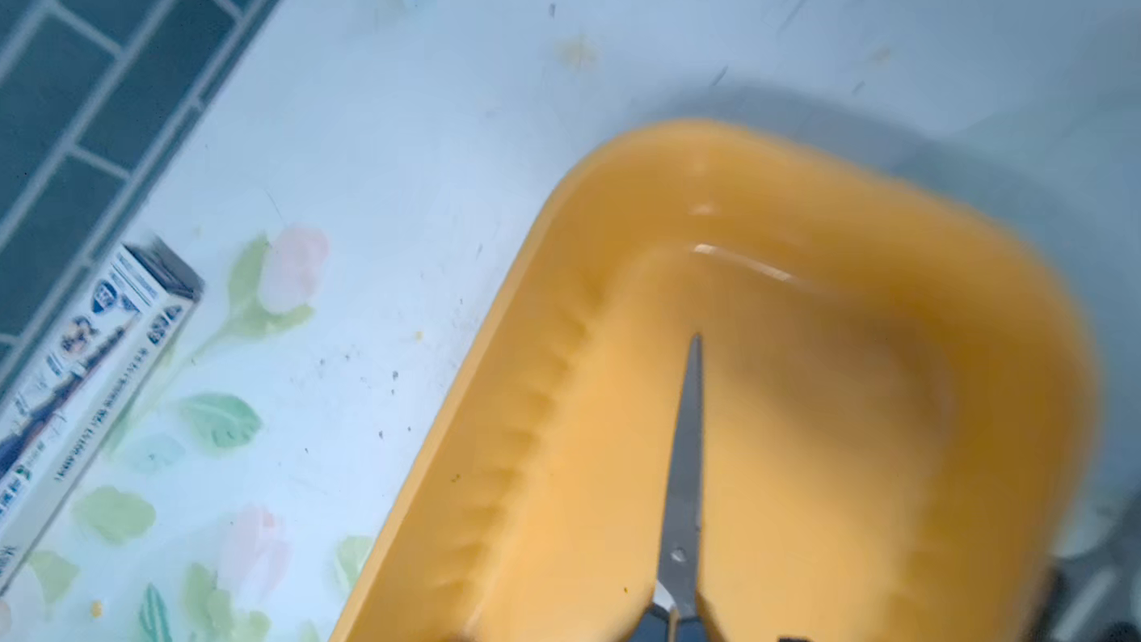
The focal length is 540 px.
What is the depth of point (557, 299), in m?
0.209
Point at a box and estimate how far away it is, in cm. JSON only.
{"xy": [112, 332], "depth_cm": 27.2}
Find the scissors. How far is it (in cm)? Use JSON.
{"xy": [1109, 639], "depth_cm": 17.7}
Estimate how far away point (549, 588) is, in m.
0.219
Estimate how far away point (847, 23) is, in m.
0.236
